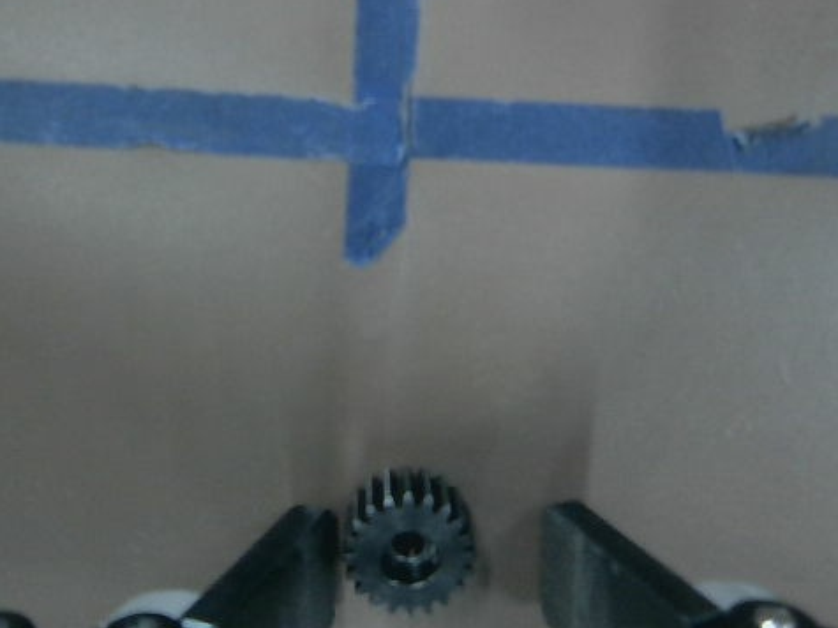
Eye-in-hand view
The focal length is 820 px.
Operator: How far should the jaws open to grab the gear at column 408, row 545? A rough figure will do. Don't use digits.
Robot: two centimetres
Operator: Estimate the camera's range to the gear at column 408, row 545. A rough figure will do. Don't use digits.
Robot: fourteen centimetres
